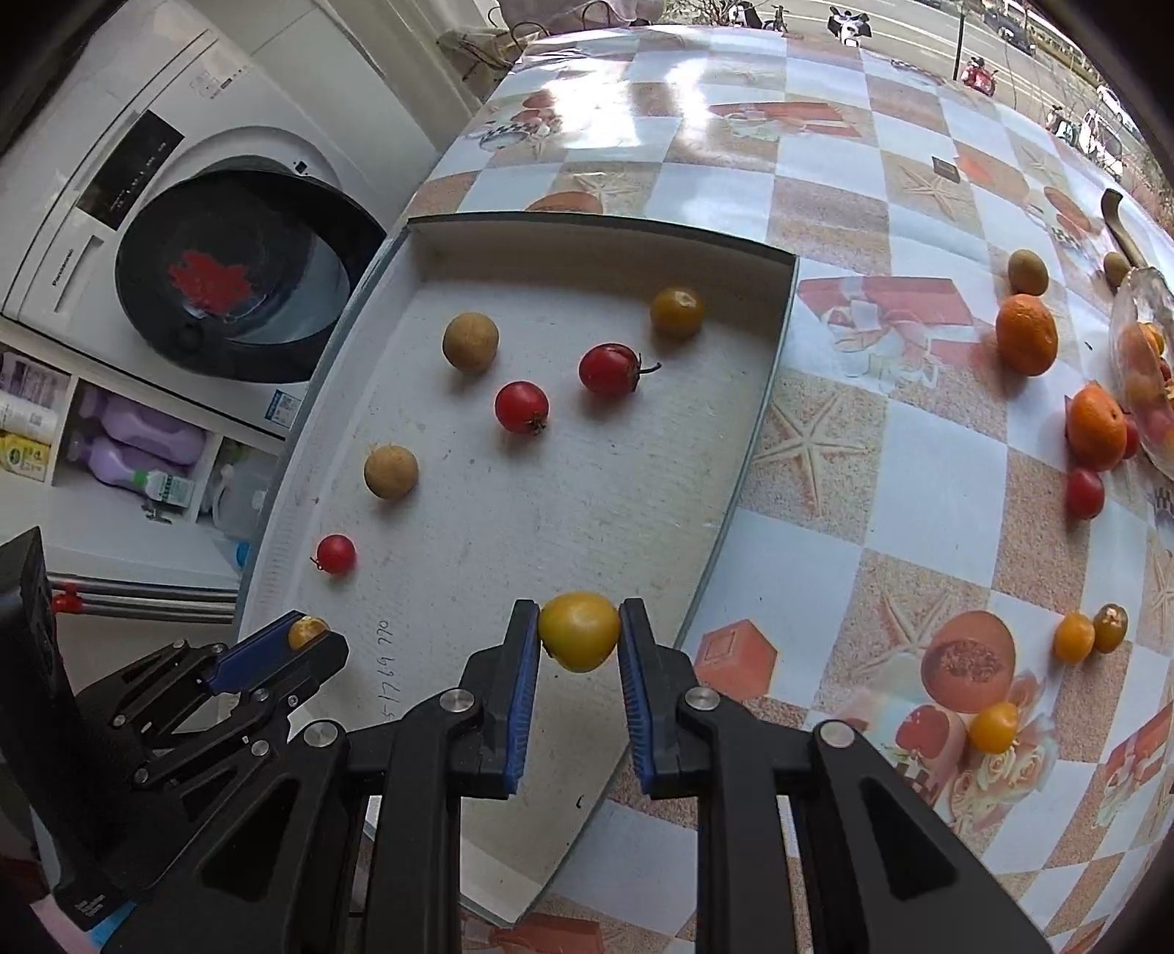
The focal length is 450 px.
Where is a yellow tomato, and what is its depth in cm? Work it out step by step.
Location: (577, 624)
Edges: (551, 599), (608, 656)
Span in the image = √((608 - 551)² + (656 - 599)²) = 81 px
Real span ≈ 2.1 cm
Distance = focal length · real span / span in the image = 450 · 2.1 / 81 = 11.7 cm
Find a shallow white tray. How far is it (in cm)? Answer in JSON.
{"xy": [621, 498], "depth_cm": 17.3}
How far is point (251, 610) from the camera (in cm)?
20.2
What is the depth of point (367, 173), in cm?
75.5
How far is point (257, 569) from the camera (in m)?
0.201
